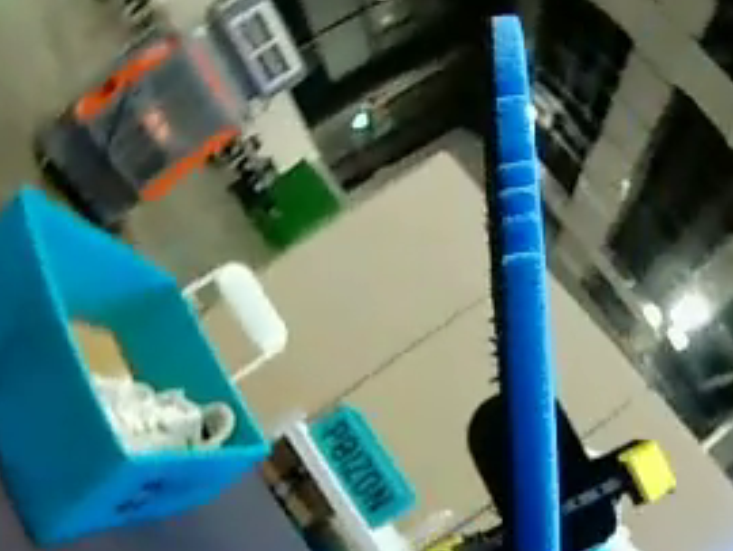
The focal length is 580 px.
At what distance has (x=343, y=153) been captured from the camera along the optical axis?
27.781ft

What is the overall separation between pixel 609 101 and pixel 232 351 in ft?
17.444

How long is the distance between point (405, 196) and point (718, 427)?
539.9 centimetres

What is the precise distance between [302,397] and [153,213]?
2.629 meters

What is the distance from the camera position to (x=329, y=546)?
191.8cm

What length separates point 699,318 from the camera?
585.1 centimetres

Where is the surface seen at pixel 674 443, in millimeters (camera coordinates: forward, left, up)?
(2000, -1231, -667)

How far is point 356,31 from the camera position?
7331mm

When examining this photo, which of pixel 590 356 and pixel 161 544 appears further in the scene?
pixel 590 356

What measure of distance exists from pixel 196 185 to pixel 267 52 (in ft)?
12.036

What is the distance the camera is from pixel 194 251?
4962 millimetres

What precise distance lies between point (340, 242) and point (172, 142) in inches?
47.76

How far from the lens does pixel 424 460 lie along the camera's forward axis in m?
2.332

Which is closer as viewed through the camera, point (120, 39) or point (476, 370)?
point (476, 370)

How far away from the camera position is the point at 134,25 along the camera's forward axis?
6.528 m

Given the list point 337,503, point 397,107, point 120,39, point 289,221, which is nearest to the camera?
point 337,503

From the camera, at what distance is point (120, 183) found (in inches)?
123.78

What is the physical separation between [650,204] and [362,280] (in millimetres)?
4922

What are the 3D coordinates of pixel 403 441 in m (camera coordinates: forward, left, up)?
(2.395, -0.146, -0.705)

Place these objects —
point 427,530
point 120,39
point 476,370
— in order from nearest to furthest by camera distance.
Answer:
point 427,530 < point 476,370 < point 120,39

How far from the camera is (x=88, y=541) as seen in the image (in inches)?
18.76

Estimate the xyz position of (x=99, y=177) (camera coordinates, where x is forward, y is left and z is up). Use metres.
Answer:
(3.067, 1.582, 0.615)
